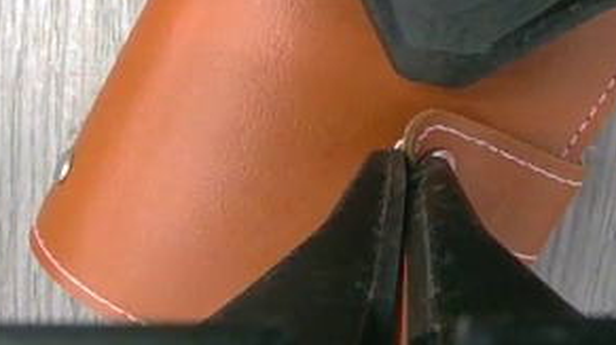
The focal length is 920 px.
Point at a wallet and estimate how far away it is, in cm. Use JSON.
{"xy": [252, 102], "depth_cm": 14.9}
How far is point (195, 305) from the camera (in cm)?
15.7
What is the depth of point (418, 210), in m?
0.113
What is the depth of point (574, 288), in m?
0.186
